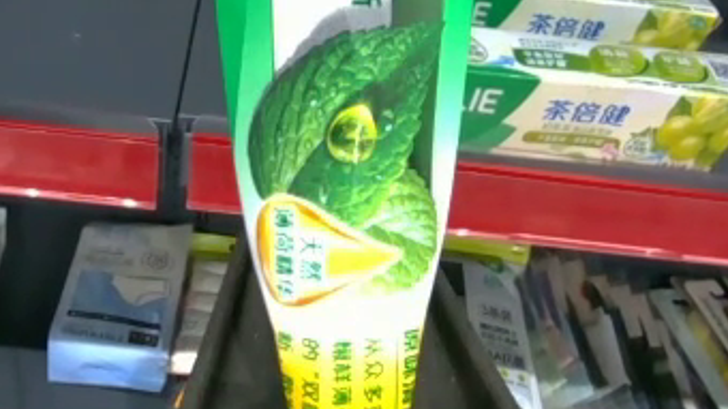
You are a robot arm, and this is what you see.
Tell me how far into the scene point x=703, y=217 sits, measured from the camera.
40.4 cm
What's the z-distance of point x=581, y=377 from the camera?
74.5 cm
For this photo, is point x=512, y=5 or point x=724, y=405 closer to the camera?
Point x=512, y=5
